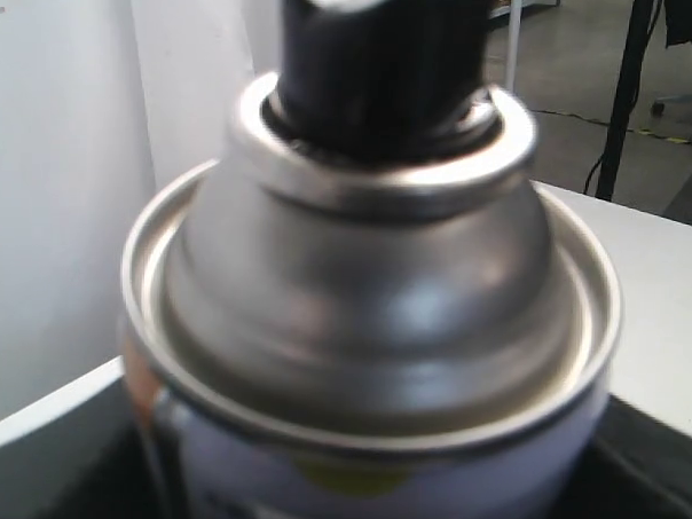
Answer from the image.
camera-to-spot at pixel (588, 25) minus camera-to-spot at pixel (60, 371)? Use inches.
Measured from the camera, the spot at pixel (588, 25) sits behind the spot at pixel (60, 371) by 131.9 inches.

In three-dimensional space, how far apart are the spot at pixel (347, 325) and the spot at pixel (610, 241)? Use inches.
The distance from the spot at pixel (347, 325) to the spot at pixel (610, 241) is 23.9 inches.

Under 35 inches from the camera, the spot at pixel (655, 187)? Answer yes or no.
No.

